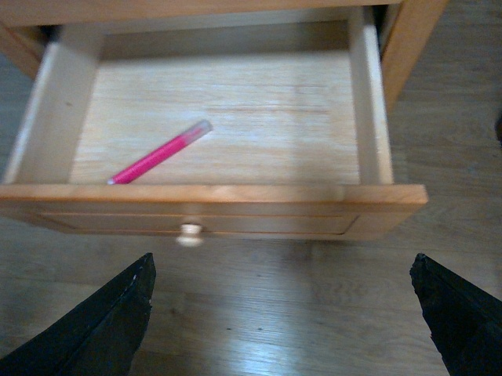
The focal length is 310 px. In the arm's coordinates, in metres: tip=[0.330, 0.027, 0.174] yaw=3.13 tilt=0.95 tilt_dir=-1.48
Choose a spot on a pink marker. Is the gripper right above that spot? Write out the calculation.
Pink marker: pixel (161, 153)
Spot straight below the gripper: (293, 316)
Offset right in the image ≈ -0.141 m
Offset up in the image ≈ 0.163 m
Image right, in the arm's axes = (cos(yaw), sin(yaw)) = (cos(3.13), sin(3.13)) = (-1.000, 0.012)
Image up, in the arm's axes = (-sin(yaw), cos(yaw)) = (-0.012, -1.000)
Move = offset right × image right + offset up × image up = -0.141 × (-1.000, 0.012) + 0.163 × (-0.012, -1.000) = (0.139, -0.165) m
Target = tip + move = (0.330, 0.027) + (0.139, -0.165) = (0.469, -0.138) m
Length of the move = √(0.139² + (-0.165)²) = 0.216 m
Lined up (within 0.02 m)? 0.216 ≥ 0.02, so no
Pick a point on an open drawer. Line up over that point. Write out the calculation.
Open drawer: pixel (236, 205)
Spot straight below the gripper: (293, 316)
Offset right in the image ≈ -0.036 m
Offset up in the image ≈ 0.067 m
Image right, in the arm's axes = (cos(yaw), sin(yaw)) = (cos(3.13), sin(3.13)) = (-1.000, 0.012)
Image up, in the arm's axes = (-sin(yaw), cos(yaw)) = (-0.012, -1.000)
Move = offset right × image right + offset up × image up = -0.036 × (-1.000, 0.012) + 0.067 × (-0.012, -1.000) = (0.035, -0.067) m
Target = tip + move = (0.330, 0.027) + (0.035, -0.067) = (0.365, -0.040) m
Length of the move = √(0.035² + (-0.067)²) = 0.076 m
Lined up to begin with (within 0.02 m)? 0.076 ≥ 0.02, so no
